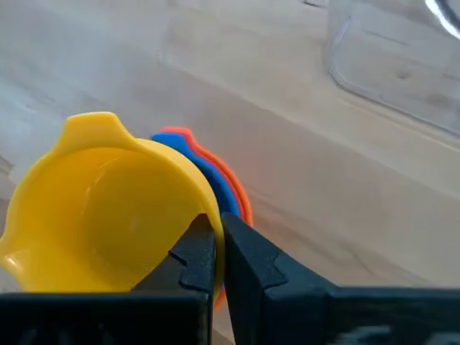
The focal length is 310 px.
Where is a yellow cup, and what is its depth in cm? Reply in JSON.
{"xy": [110, 196], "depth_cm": 12.6}
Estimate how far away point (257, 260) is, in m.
0.070
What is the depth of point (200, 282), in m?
0.061
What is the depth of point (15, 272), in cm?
10.3
